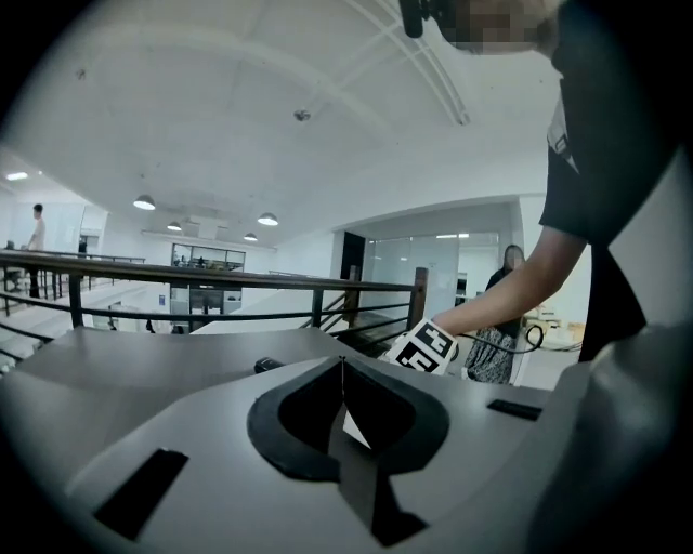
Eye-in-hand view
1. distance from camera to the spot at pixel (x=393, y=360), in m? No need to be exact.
Looks like 0.23 m.
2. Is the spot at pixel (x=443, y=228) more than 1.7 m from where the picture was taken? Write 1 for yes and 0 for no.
1
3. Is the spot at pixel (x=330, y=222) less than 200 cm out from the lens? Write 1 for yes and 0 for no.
0
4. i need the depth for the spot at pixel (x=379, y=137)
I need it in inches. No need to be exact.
Estimated at 93 in.
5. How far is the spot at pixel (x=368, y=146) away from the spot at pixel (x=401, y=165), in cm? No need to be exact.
88 cm or so.
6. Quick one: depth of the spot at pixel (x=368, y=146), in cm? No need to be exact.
About 265 cm.
